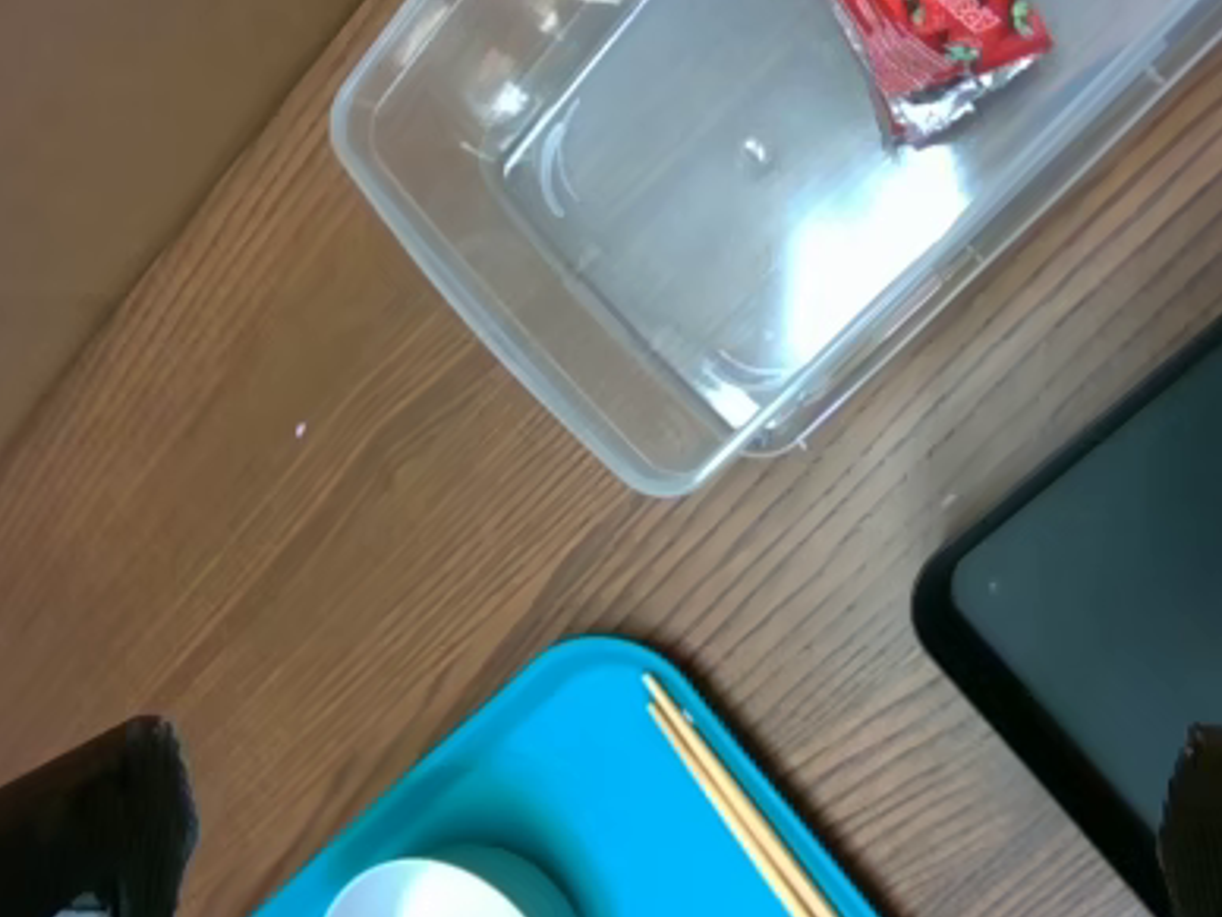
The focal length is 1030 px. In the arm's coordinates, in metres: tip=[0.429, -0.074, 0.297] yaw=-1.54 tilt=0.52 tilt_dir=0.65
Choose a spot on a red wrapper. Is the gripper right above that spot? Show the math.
Red wrapper: pixel (943, 26)
Spot straight below the gripper: (933, 482)
Gap right in the picture ≈ 0.005 m
Gap up in the picture ≈ 0.166 m
Picture right, in the arm's axes = (cos(yaw), sin(yaw)) = (cos(-1.54), sin(-1.54)) = (0.031, -1.000)
Picture up, in the arm's axes = (-sin(yaw), cos(yaw)) = (1.000, 0.031)
Move = gap right × picture right + gap up × picture up = 0.005 × (0.031, -1.000) + 0.166 × (1.000, 0.031) = (0.166, 0.000) m
Goal = tip + move = (0.429, -0.074) + (0.166, 0.000) = (0.595, -0.074) m
Length of the move = √(0.166² + 0.000²) = 0.166 m
Lined up (within 0.02 m)? 0.166 ≥ 0.02, so no
